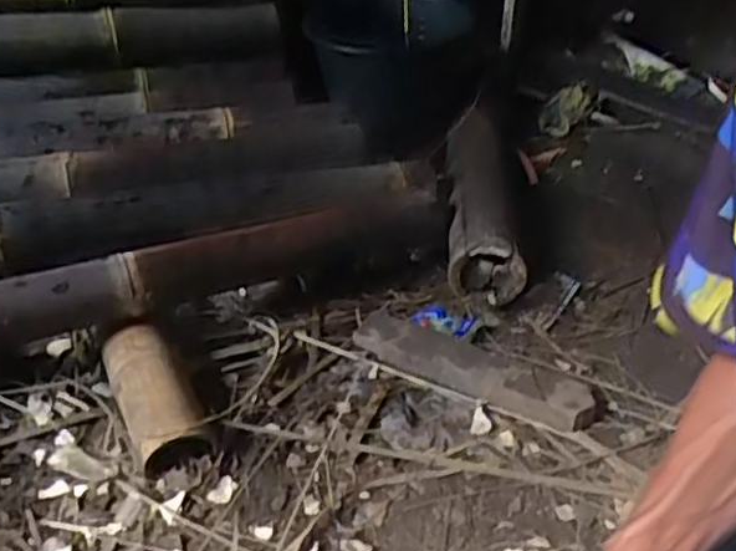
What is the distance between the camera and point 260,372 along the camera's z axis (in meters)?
0.953

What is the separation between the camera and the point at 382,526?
779 mm

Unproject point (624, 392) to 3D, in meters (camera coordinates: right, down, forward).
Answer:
(0.303, 0.138, 0.924)

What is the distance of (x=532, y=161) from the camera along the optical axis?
1.341 metres

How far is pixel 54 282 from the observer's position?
2.748ft

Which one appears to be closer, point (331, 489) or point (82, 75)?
point (331, 489)

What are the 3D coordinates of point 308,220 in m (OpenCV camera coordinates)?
(-0.073, -0.067, 0.990)

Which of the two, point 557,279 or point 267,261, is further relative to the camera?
point 557,279

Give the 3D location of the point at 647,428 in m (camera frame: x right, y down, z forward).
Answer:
(0.311, 0.170, 0.870)

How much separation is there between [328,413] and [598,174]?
2.237ft

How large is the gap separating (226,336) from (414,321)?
0.773 ft

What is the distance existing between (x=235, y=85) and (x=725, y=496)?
964 millimetres

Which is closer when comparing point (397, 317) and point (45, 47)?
point (397, 317)

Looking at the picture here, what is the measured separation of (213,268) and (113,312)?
12.5 cm

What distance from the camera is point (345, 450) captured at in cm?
84.6

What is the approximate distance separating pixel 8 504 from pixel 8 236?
30.0 centimetres

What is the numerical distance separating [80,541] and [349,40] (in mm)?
803

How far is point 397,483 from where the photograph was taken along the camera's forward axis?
32.22 inches

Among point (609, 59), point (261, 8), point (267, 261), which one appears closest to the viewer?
point (267, 261)

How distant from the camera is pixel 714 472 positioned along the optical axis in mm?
390

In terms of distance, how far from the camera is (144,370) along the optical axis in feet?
2.785

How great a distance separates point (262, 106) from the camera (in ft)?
3.865

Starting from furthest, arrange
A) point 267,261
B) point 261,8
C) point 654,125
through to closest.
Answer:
1. point 654,125
2. point 261,8
3. point 267,261
